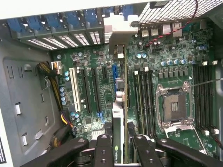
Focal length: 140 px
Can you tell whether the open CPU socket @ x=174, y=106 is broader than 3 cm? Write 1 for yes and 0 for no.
1
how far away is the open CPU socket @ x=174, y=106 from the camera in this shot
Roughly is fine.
~29 cm
